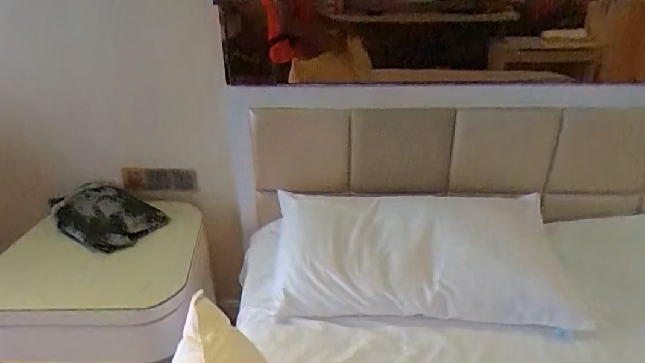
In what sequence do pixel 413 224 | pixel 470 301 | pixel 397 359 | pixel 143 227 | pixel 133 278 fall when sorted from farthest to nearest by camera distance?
1. pixel 133 278
2. pixel 143 227
3. pixel 413 224
4. pixel 470 301
5. pixel 397 359

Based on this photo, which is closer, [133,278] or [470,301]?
[470,301]

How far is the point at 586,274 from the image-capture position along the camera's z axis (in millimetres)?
1243

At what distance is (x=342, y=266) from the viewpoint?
1376mm

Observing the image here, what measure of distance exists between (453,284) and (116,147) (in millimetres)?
1268

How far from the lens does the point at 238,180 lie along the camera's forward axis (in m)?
1.62

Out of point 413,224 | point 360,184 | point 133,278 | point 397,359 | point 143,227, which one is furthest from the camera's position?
point 360,184

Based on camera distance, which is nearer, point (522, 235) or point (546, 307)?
point (546, 307)

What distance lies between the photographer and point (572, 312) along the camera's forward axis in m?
1.14

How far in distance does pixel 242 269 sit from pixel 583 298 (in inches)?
41.05

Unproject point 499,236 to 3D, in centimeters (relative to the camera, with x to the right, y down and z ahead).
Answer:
(48.3, 14.9, 125.2)

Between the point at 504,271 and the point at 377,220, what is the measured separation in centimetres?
37.3

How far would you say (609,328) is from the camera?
112.8cm

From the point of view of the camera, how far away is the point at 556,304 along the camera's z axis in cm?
114.0

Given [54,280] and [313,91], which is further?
[54,280]

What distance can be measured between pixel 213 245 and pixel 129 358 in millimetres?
502

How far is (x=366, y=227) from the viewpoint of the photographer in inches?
53.67

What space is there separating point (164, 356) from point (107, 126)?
864mm

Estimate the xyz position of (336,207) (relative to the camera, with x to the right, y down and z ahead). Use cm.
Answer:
(4.3, 8.0, 139.5)

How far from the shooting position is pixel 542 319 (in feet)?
3.69

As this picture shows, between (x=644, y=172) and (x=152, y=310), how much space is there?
1596mm

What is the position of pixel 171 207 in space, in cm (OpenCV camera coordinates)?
(-55.7, 9.5, 169.2)

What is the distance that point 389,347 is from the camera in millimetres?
1079
